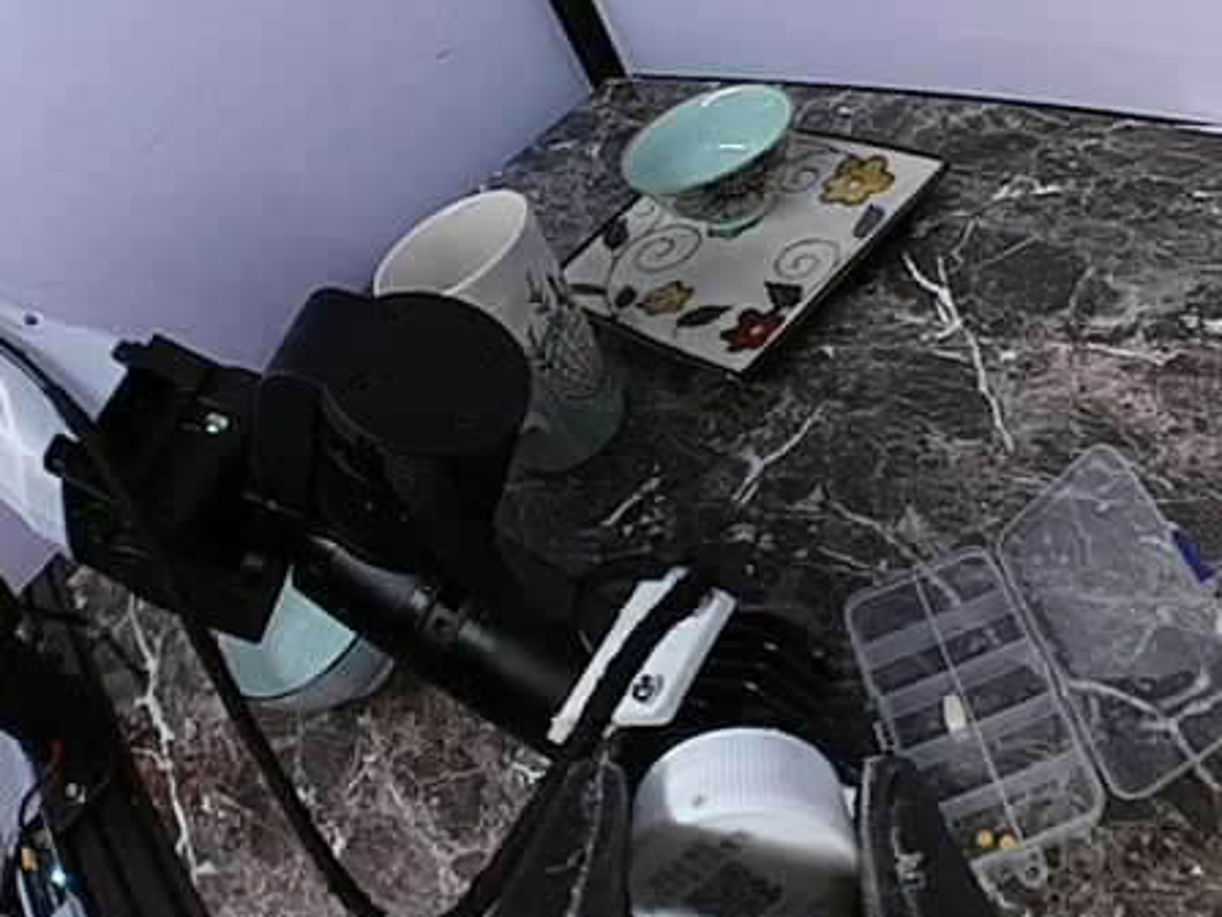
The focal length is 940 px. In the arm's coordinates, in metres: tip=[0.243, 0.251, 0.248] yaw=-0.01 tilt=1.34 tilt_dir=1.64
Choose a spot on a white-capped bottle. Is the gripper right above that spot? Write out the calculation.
White-capped bottle: pixel (743, 850)
Spot straight below the gripper: (742, 802)
Error right in the image ≈ 0.003 m
Error up in the image ≈ -0.009 m
Image right, in the arm's axes = (cos(yaw), sin(yaw)) = (cos(-0.01), sin(-0.01)) = (1.000, -0.010)
Image up, in the arm's axes = (-sin(yaw), cos(yaw)) = (0.010, 1.000)
Move = error right * image right + error up * image up = 0.003 * (1.000, -0.010) + (-0.009) * (0.010, 1.000) = (0.003, -0.009) m
New position = tip + move = (0.243, 0.251) + (0.003, -0.009) = (0.246, 0.242) m
Distance to move = sqrt(0.003^2 + (-0.009)^2) = 0.009 m
Lined up (within 0.02 m)? 0.009 < 0.02, so yes
